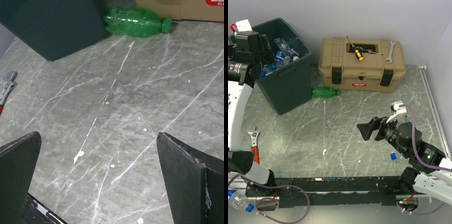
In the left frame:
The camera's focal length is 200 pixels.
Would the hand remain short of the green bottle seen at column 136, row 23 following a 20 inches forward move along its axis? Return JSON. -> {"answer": false}
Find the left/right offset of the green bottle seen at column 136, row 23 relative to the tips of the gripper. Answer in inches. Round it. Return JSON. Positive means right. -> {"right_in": 3}
